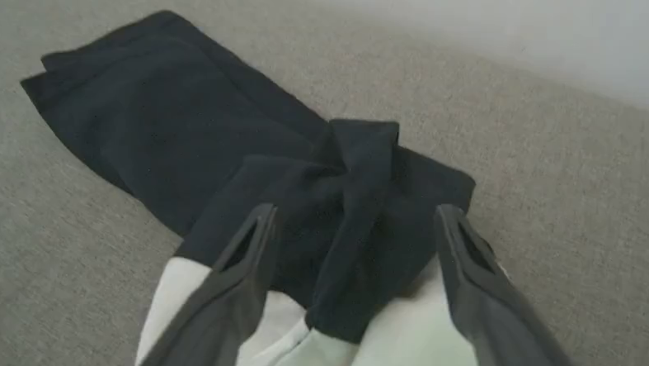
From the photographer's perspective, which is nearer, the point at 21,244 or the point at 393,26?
the point at 21,244

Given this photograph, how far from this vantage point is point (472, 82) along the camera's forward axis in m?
0.291

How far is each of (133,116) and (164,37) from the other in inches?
3.54

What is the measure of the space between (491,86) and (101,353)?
0.285 m

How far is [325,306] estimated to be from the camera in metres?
0.158

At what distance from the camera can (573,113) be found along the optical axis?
0.876 feet

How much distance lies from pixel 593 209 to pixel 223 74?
0.253 meters

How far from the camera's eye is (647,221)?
0.712 ft

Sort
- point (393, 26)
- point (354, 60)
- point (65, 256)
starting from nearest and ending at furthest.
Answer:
point (65, 256)
point (354, 60)
point (393, 26)

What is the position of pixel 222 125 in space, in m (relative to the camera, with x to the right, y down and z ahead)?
(-0.065, -0.037, 0.265)

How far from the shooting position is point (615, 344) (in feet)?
0.605

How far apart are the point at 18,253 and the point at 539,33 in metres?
0.426

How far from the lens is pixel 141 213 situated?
242mm

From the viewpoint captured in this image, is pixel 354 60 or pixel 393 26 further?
pixel 393 26

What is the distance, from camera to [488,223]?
0.223m

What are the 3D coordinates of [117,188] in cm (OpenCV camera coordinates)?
(-12.3, 0.3, 25.2)

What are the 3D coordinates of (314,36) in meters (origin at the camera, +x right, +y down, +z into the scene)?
(-0.009, -0.120, 0.333)

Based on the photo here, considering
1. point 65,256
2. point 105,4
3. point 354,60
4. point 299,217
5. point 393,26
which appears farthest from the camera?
point 393,26

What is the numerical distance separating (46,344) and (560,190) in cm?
28.5

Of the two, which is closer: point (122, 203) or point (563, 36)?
point (122, 203)

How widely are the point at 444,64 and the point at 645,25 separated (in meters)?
0.173

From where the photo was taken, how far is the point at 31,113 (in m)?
0.296

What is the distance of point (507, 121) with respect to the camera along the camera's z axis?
0.265 meters
